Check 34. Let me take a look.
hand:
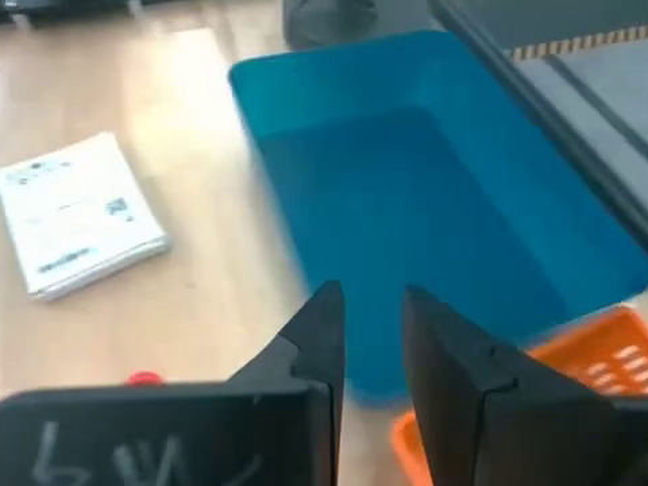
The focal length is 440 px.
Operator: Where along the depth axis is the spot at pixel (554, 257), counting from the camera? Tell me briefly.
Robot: It's about 291 millimetres away.
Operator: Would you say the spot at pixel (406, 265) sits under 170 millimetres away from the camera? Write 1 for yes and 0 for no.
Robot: 0
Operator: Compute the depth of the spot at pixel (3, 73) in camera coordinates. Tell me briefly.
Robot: The spot at pixel (3, 73) sits about 406 millimetres away.
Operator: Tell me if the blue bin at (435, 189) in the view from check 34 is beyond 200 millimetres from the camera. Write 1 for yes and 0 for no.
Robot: 1
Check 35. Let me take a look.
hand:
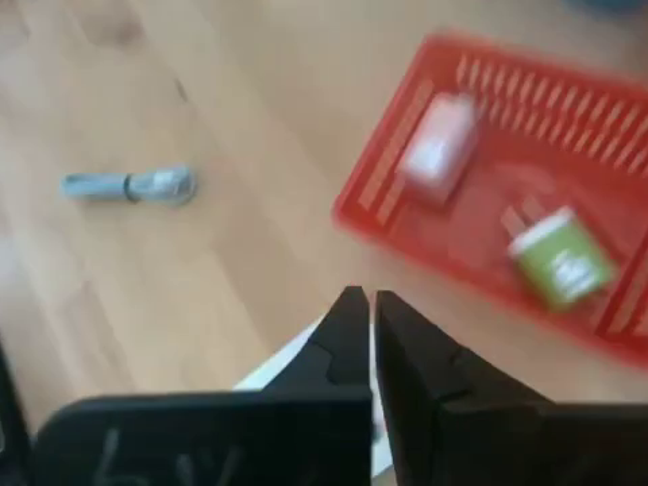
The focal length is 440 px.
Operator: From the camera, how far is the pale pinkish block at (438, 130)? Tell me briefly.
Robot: 225 millimetres or so.
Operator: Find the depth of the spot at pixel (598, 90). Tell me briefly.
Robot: About 195 millimetres.
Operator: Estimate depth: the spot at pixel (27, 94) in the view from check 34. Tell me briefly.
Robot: I'd say 391 millimetres.
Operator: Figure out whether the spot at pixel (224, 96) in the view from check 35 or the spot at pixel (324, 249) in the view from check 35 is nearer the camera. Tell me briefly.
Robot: The spot at pixel (324, 249) in the view from check 35 is closer to the camera.
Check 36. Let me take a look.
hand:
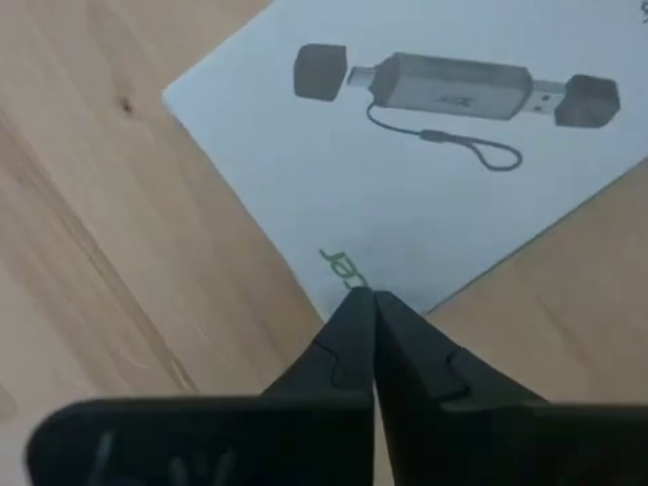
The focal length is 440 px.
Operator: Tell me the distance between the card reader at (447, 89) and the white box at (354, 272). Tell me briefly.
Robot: About 49 millimetres apart.
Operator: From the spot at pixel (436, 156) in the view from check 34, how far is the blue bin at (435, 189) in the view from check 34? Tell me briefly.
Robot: Roughly 37 millimetres.
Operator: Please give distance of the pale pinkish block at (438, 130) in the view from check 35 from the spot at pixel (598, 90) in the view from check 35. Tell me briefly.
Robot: 75 millimetres
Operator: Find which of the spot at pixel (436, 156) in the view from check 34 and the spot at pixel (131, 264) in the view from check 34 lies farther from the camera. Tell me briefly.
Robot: It would be the spot at pixel (436, 156) in the view from check 34.
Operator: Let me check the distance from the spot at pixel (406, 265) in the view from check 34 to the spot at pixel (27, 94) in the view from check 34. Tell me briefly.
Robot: About 362 millimetres apart.
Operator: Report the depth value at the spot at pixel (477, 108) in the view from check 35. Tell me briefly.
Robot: Roughly 248 millimetres from the viewpoint.
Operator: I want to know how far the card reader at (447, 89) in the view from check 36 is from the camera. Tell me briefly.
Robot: I'd say 102 millimetres.
